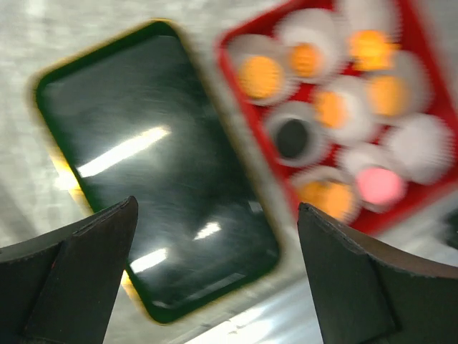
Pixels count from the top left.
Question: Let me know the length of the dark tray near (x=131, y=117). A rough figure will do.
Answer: 32 centimetres

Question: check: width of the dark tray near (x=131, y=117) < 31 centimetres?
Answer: yes

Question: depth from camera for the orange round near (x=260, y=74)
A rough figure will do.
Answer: 31 centimetres

